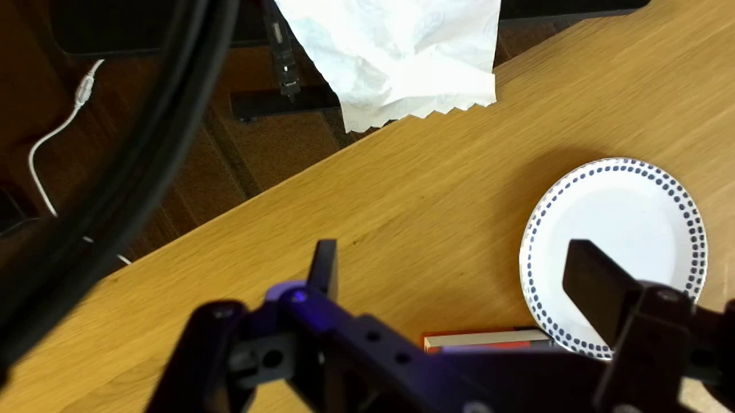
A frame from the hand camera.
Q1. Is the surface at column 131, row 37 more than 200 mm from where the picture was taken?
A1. yep

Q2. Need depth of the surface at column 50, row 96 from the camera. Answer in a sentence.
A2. In camera coordinates, the surface at column 50, row 96 has a depth of 1190 mm.

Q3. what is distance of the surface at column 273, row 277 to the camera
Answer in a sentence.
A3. From where the picture was taken, the surface at column 273, row 277 is about 511 mm away.

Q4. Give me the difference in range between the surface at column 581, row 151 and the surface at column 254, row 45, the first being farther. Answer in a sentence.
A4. The front-to-back separation from the surface at column 254, row 45 back to the surface at column 581, row 151 is 135 mm.

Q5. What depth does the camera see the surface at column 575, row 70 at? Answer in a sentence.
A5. From the look of it, the surface at column 575, row 70 is 549 mm from the camera.

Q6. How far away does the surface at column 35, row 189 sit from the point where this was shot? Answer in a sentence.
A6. From where the picture was taken, the surface at column 35, row 189 is about 1192 mm away.

